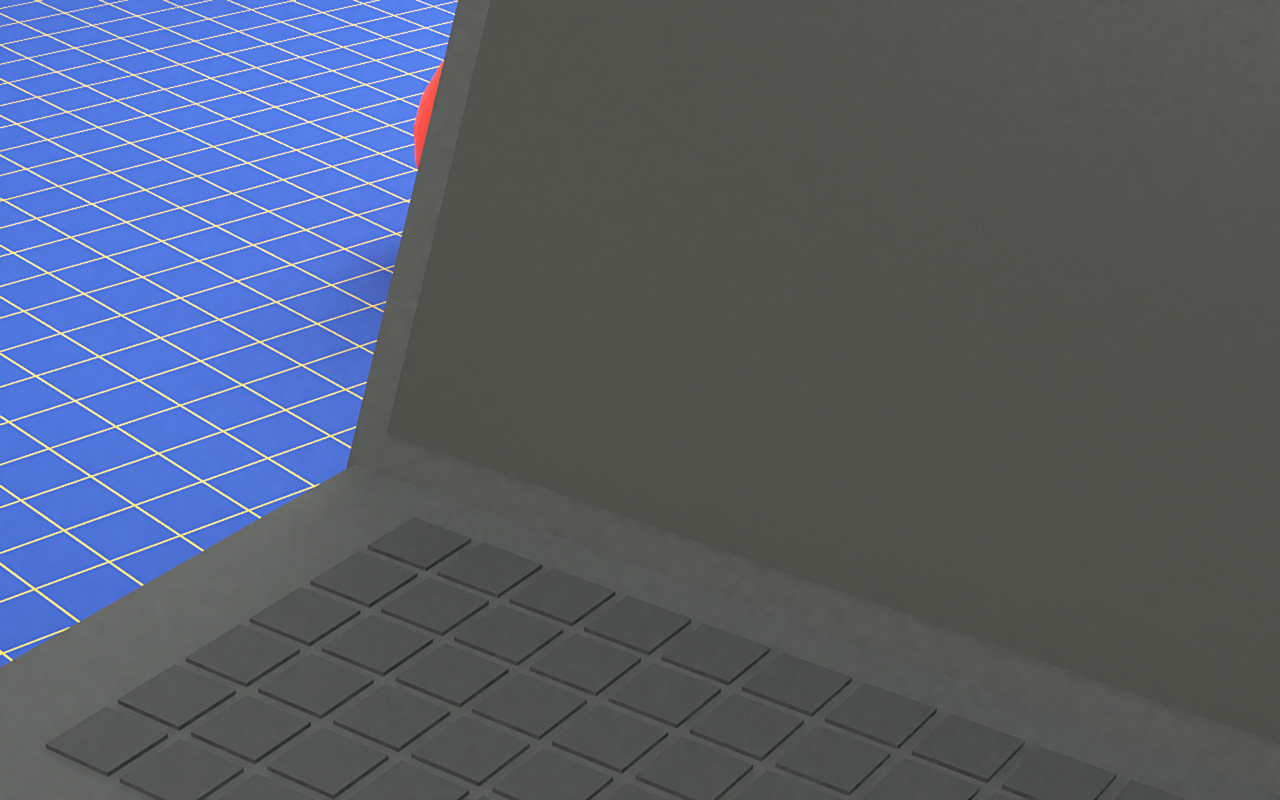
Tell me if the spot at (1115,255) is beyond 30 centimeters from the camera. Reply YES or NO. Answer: YES.
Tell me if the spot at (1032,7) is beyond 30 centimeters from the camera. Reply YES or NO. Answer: YES.
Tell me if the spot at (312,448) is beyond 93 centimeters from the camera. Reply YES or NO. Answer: NO.
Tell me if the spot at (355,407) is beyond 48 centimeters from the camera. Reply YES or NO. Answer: YES.
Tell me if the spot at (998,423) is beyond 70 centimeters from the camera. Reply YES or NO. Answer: NO.
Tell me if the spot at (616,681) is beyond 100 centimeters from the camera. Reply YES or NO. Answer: NO.
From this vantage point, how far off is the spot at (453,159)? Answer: Roughly 56.5 centimeters.
